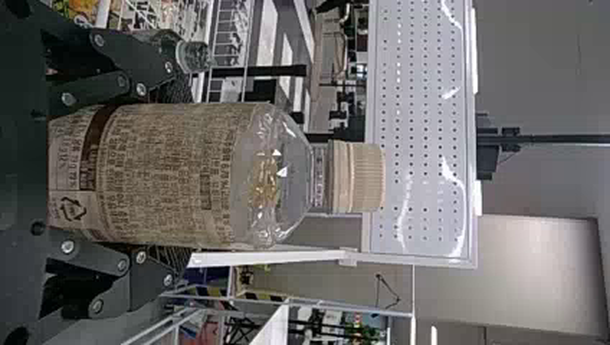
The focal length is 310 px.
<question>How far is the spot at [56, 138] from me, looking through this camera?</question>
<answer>about 11.2 cm</answer>
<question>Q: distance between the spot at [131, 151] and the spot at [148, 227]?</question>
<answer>about 2.8 cm</answer>
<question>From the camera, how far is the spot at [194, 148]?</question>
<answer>about 10.8 cm</answer>
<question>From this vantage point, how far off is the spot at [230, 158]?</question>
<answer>about 10.7 cm</answer>
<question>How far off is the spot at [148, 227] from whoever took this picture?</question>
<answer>about 11.4 cm</answer>
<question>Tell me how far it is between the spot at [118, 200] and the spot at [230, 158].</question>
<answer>about 4.4 cm</answer>
